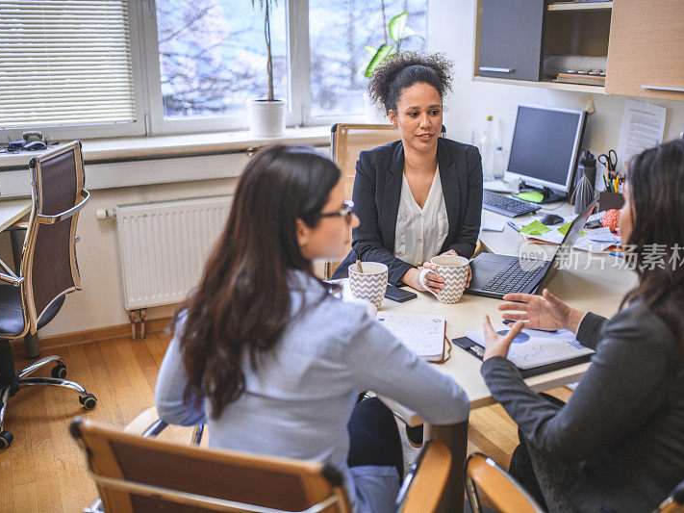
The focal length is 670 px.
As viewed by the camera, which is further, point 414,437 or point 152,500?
point 414,437

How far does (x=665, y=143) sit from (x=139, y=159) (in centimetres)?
252

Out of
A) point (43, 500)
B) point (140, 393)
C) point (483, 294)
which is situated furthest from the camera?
point (140, 393)

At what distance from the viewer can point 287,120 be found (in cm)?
370

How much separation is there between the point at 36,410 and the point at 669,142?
101 inches

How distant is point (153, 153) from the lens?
3148 millimetres

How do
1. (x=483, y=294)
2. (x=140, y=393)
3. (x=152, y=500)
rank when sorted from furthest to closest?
(x=140, y=393)
(x=483, y=294)
(x=152, y=500)

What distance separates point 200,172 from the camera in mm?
3293

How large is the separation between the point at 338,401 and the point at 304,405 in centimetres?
7

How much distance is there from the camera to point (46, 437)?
8.40ft

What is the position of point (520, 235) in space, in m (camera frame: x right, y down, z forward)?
(0.65, -0.08, 2.41)

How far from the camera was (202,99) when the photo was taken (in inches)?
138

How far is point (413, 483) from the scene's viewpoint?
1.14m

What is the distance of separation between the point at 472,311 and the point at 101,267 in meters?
2.18

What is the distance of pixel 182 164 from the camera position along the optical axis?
3.24 metres

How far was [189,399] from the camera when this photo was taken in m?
1.19

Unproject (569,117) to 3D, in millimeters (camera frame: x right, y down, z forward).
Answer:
(970, -592, 2836)

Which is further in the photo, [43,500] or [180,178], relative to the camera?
[180,178]

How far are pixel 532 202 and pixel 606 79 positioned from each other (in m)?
0.65

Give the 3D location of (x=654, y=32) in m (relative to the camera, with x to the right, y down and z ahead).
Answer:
(1.00, -0.71, 2.11)

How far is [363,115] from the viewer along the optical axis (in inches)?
150

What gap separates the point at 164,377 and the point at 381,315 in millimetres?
613

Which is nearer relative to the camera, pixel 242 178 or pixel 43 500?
pixel 242 178
